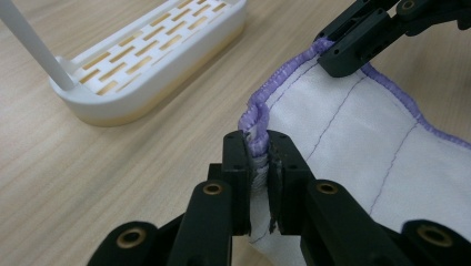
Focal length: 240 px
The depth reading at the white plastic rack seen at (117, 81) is 16.3 centimetres.
